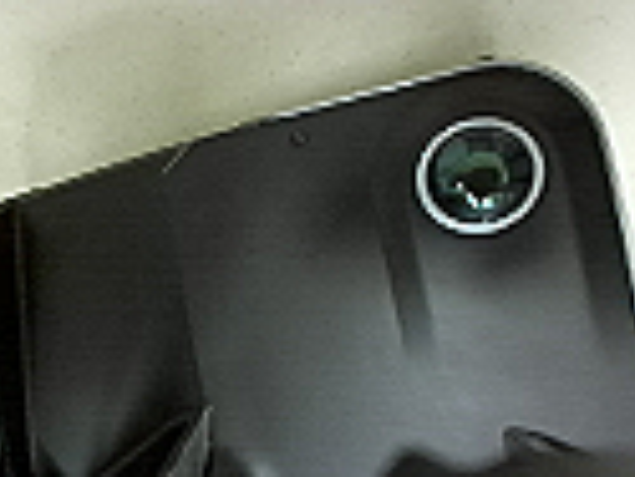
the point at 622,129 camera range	0.439 m
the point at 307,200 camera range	0.245 m
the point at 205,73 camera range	0.545 m
